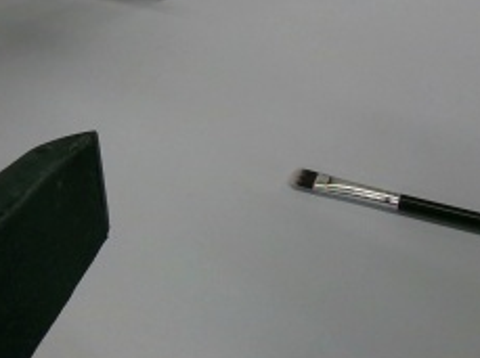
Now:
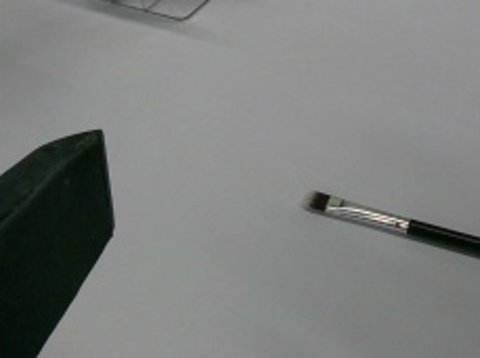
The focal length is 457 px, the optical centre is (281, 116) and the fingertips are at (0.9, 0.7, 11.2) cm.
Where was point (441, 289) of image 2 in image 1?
[432, 265]
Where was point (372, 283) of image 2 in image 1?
[362, 261]
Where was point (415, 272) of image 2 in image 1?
[406, 249]
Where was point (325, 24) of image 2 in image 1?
out of view
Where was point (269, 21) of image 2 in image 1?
out of view
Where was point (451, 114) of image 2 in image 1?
[441, 88]
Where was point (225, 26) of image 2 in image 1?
[208, 3]
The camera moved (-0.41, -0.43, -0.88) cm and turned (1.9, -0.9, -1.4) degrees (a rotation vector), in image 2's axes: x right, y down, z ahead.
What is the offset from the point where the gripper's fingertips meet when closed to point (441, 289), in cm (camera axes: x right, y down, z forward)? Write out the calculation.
In image 1: (432, 265)
Lens distortion: small
With the camera's turn undone = (432, 265) rotated by (-1.9, 0.9, 1.4) degrees = (438, 287)
Disparity in x = 438 - 441 = -3 px, too small to triangulate
Depth by eye: about 19.6 cm
Right of the camera = (x - centre x) * depth / focal length = (441 - 281) * 19.6 / 457 = 6.9 cm
Down from the camera = (y - centre y) * depth / focal length = (289 - 116) * 19.6 / 457 = 7.4 cm
From the fingertips = (right, down, depth) - fingertips = (6.9, 7.4, 19.6) - (0.9, 0.7, 11.2) = (6.0, 6.7, 8.4) cm
Would closing now pinch that exact spot? no
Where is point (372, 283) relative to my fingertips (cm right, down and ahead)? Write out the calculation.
In image 1: (362, 261)
Lens distortion: small
With the camera's turn undone = (362, 261) rotated by (-1.9, 0.9, 1.4) degrees = (367, 280)
Disparity in x = 367 - 372 = -5 px, too small to triangulate
Depth by eye: about 20.2 cm
Right of the camera = (x - centre x) * depth / focal length = (372 - 281) * 20.2 / 457 = 4.0 cm
Down from the camera = (y - centre y) * depth / focal length = (283 - 116) * 20.2 / 457 = 7.4 cm
From the fingertips = (right, down, depth) - fingertips = (4.0, 7.4, 20.2) - (0.9, 0.7, 11.2) = (3.1, 6.7, 9.0) cm
Would closing now pinch that exact spot? no
